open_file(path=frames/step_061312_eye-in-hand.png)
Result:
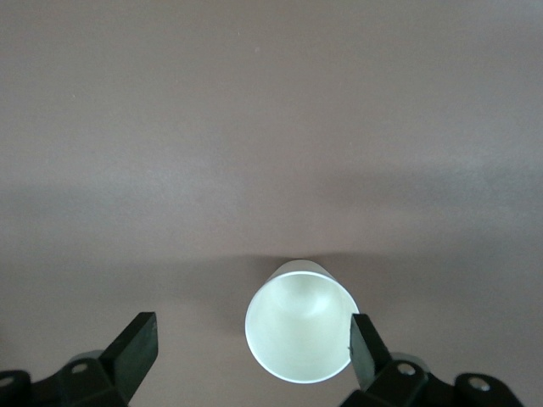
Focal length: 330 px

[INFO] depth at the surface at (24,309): 322 millimeters
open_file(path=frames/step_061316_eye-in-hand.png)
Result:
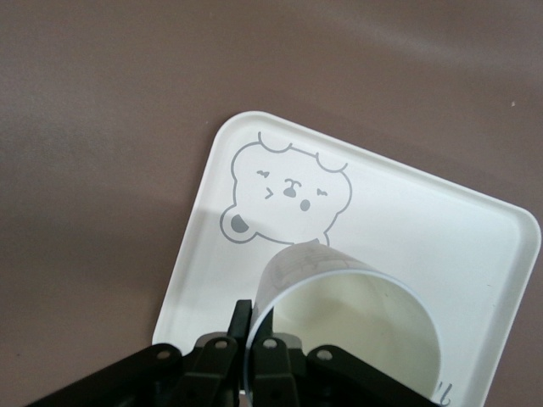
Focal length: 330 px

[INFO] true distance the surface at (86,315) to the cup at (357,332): 206 millimeters
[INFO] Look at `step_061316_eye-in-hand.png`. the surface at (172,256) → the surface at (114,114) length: 117 millimeters
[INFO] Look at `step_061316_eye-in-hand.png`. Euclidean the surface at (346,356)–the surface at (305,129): 182 millimeters
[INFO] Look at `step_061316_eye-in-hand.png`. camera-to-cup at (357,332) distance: 185 millimeters
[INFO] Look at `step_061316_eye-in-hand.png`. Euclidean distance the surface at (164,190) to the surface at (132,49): 108 millimeters
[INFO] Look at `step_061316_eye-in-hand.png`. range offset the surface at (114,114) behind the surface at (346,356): 136 millimeters
